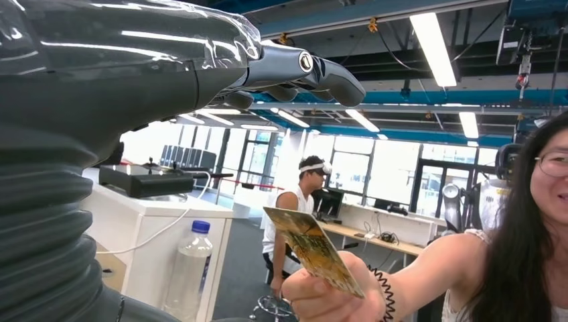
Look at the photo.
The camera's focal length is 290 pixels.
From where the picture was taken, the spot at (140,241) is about 454 millimetres away.
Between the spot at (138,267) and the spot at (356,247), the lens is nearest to the spot at (138,267).
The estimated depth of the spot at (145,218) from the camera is 457 millimetres.
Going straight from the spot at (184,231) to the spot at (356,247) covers 1762 millimetres.
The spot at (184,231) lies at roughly 502 millimetres from the camera.
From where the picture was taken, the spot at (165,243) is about 481 millimetres away.
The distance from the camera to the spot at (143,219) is 455 millimetres.
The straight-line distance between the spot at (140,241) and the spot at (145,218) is 36 millimetres.
